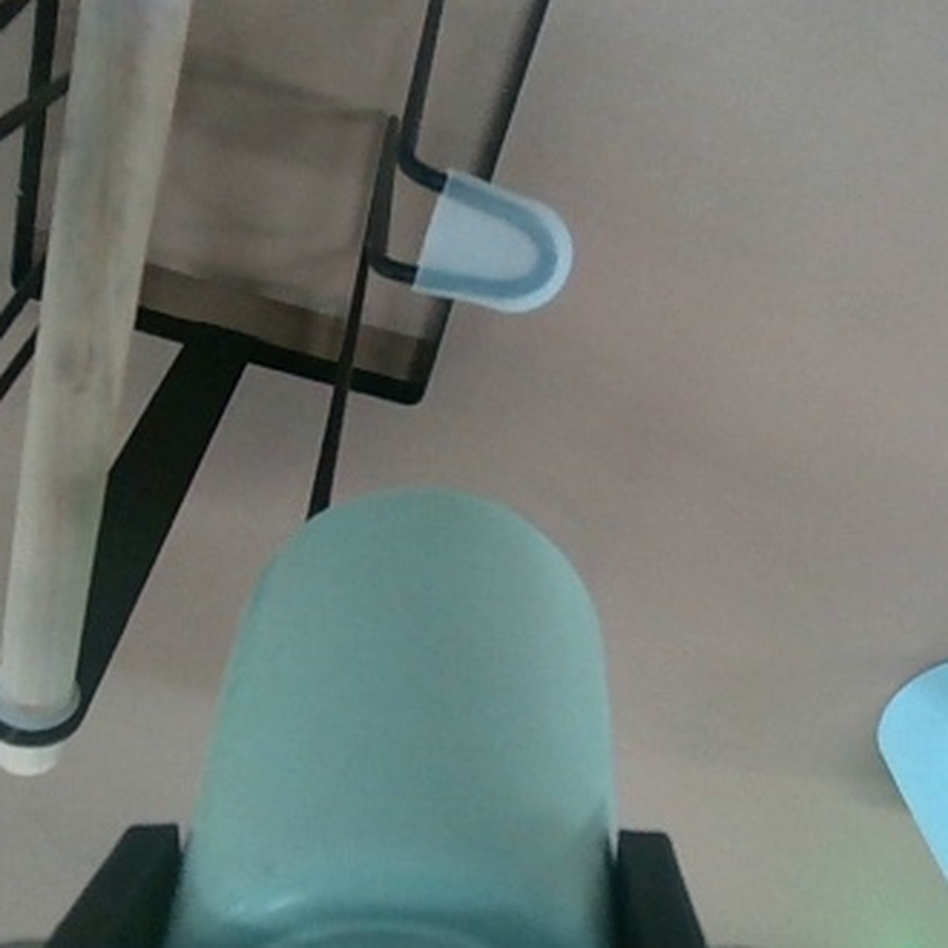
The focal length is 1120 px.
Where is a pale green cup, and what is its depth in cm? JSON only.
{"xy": [389, 791], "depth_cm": 12.9}
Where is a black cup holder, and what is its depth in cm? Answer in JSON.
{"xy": [173, 435], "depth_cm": 29.8}
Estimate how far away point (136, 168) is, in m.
0.148
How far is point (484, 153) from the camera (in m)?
0.322
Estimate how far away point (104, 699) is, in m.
0.447
